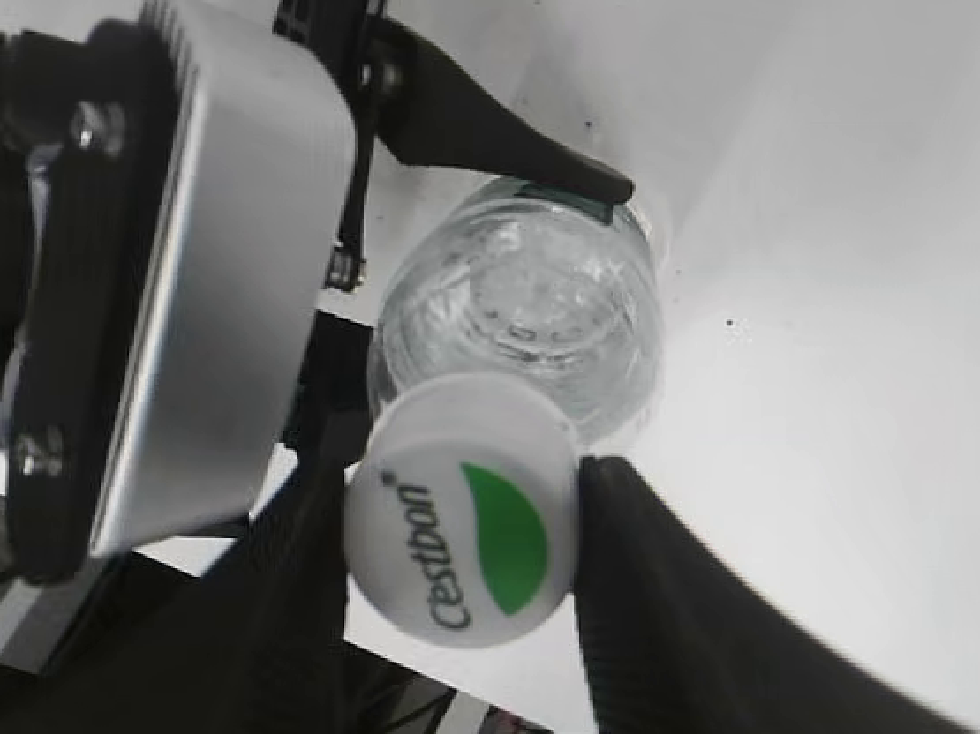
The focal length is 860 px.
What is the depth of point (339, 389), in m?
0.211
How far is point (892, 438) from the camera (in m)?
0.270
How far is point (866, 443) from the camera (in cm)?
27.2
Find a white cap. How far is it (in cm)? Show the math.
Pixel: (461, 539)
Edges: (456, 646), (467, 373)
Span in pixels = sqrt((467 - 456)^2 + (646 - 373)^2) = 273 px
Real span: about 3.7 cm
Distance from the camera = focal length * real span / span in pixels = 860 * 3.7 / 273 = 11.7 cm
